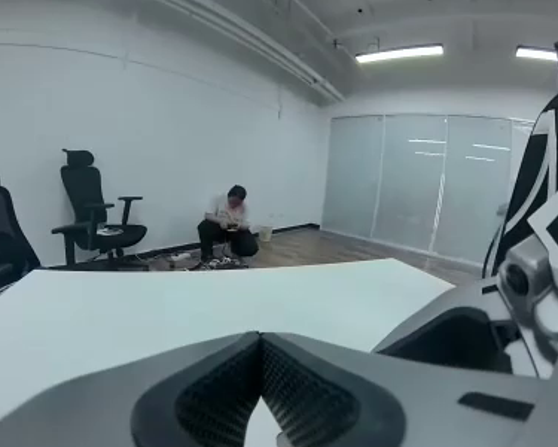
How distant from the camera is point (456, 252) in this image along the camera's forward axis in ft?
10.49

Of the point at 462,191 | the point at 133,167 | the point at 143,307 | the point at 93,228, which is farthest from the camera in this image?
the point at 462,191

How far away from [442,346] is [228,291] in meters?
0.33

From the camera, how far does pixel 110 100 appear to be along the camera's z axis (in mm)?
1594

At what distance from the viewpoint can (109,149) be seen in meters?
1.70

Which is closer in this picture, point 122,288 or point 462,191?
point 122,288

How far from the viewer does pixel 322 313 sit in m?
0.35

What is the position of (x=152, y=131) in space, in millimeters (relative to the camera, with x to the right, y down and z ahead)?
(-1283, -956, 1995)

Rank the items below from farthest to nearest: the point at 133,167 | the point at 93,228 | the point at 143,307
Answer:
the point at 133,167 > the point at 93,228 > the point at 143,307

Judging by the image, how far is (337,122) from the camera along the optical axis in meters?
4.22

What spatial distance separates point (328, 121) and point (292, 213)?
2051 millimetres

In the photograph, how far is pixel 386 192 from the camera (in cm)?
383.9

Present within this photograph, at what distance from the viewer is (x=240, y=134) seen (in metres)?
2.89

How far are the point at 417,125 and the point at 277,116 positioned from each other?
2.37 meters

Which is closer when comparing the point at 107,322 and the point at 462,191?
the point at 107,322

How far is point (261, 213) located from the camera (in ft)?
11.55

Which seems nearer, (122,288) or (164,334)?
(164,334)

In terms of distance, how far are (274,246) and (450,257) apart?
9.620 feet

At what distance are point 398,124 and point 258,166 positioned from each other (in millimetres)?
2562

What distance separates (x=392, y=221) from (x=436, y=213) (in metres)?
0.77

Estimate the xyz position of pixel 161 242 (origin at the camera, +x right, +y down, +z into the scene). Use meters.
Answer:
(-1.329, 0.211, 2.322)

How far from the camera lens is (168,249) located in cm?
240.7

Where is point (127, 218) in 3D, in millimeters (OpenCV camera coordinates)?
(-1429, -54, 1836)
